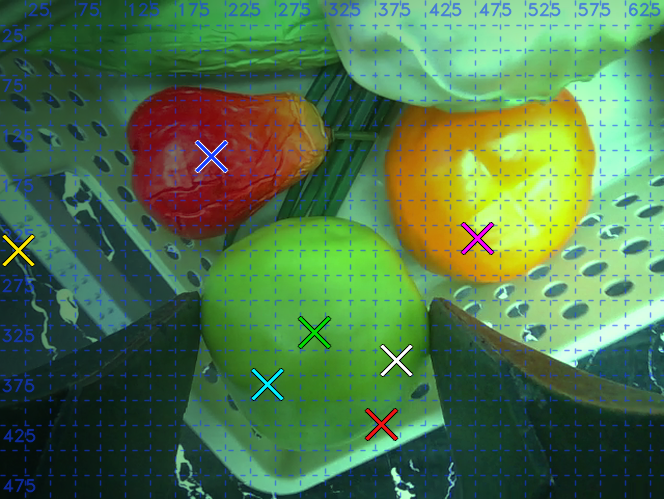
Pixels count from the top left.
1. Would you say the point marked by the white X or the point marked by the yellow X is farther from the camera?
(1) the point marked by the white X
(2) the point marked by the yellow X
(2)
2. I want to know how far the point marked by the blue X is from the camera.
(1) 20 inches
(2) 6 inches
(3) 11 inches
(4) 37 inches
(2)
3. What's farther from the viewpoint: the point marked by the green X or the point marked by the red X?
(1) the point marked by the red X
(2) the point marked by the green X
(2)
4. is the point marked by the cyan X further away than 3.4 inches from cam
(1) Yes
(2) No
(1)
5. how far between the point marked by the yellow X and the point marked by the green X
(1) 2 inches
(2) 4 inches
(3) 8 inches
(3)
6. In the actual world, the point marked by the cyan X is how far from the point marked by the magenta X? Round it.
3 inches.
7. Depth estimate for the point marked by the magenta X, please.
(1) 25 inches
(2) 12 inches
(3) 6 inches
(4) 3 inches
(3)
